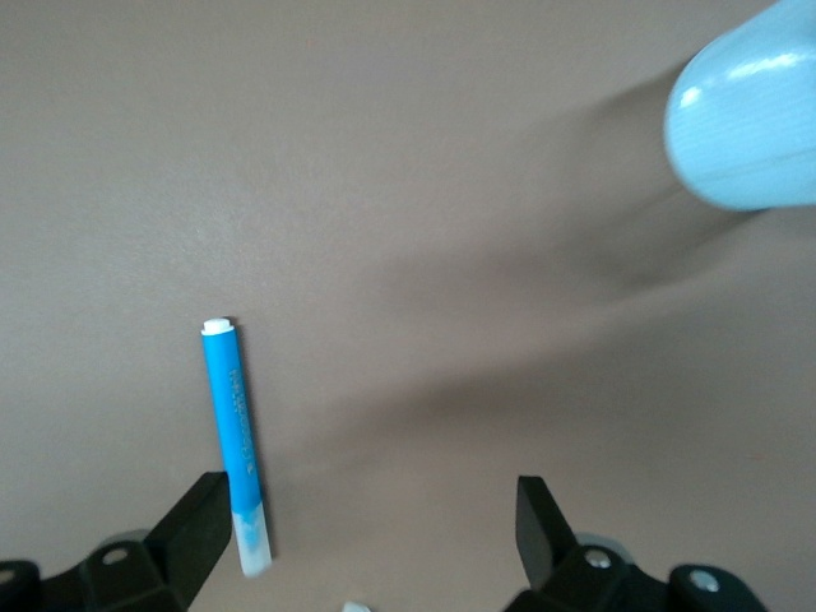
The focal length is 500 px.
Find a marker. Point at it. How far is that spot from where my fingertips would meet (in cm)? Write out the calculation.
Where the fingertips would meet: pixel (378, 487), depth: about 16.4 cm
Marker: pixel (237, 446), depth: about 24.6 cm
Forward = object depth - fingertip depth = 24.6 - 16.4 = 8.2 cm
Right of the fingertips: about -7.6 cm
Down from the fingertips: about 1.0 cm
Total distance = sqrt(forward^2 + right^2 + down^2) = sqrt(8.2^2 + (-7.6)^2 + 1.0^2) = 11.2 cm
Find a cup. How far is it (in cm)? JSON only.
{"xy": [747, 121], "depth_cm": 17.2}
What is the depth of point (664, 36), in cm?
22.2
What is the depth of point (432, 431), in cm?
25.1
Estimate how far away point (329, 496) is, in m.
0.257
